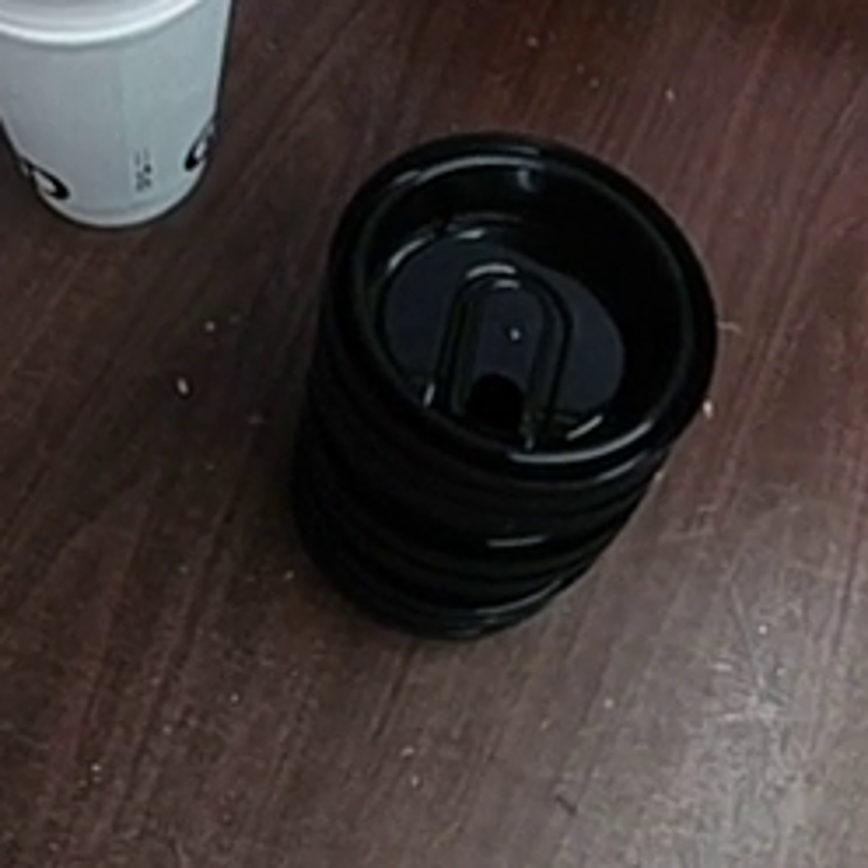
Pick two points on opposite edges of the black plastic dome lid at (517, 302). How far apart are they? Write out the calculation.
Actual size ≈ 8.8 cm
Endpoints: (337, 230), (707, 378)
Apparent size = √((707 − 337)² + (378 − 230)²) = 399 px
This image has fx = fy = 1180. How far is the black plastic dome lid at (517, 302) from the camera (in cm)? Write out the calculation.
Distance from the camera = focal length × actual size / apparent size = 1180 × 8.8 / 399 = 26.0 cm
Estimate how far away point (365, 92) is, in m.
0.405
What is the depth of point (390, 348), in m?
0.263
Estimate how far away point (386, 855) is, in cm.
31.4
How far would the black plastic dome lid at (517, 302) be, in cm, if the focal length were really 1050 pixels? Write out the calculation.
Distance from the camera = focal length × actual size / apparent size = 1050 × 8.8 / 399 = 23.2 cm
